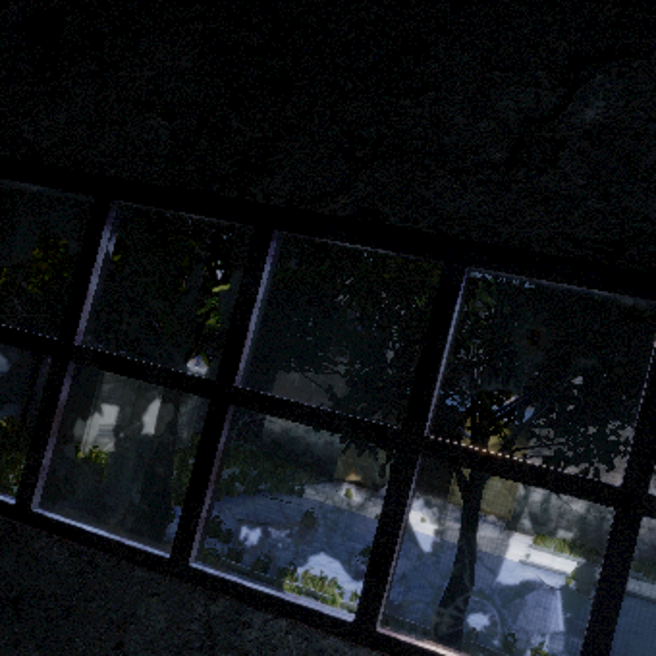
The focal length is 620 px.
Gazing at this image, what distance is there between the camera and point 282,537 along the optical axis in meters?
16.0

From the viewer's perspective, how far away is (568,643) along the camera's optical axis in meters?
11.8

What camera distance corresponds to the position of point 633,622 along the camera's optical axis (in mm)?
14223

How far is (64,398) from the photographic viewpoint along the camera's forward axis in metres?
4.76

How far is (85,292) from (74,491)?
12.8 metres

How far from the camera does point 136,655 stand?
406 centimetres

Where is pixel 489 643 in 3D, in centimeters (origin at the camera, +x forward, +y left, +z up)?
(1102, -309, -614)

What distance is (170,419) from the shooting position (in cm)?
1148

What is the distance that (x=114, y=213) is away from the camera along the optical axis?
16.0ft

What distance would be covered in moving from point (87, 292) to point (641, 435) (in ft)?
12.6

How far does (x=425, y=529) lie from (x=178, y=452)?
32.7 feet

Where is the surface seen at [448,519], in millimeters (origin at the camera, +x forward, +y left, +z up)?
(23477, -4799, -7703)

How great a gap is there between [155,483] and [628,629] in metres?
11.5

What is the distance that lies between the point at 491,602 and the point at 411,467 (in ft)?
39.5

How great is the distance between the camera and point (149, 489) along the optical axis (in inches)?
447

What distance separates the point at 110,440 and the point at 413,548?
11.1m

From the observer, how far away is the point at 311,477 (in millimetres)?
25676

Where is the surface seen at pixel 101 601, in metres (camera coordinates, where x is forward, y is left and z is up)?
(4.23, 1.46, -1.82)
